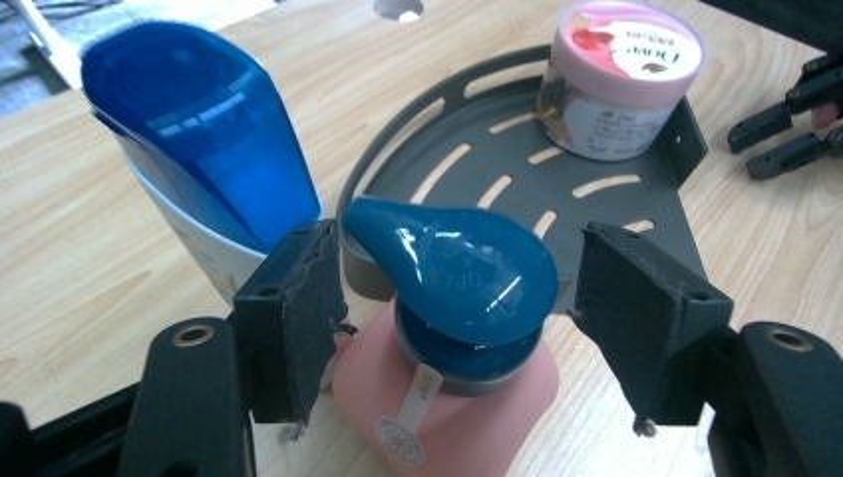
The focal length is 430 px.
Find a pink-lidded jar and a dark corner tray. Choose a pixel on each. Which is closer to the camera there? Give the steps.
Pink-lidded jar: pixel (627, 52), depth: about 27.1 cm
Dark corner tray: pixel (444, 132), depth: about 32.3 cm
Depths: 27.1 < 32.3
Answer: pink-lidded jar
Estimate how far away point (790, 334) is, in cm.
6.5
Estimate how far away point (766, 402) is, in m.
0.055
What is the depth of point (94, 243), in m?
0.259
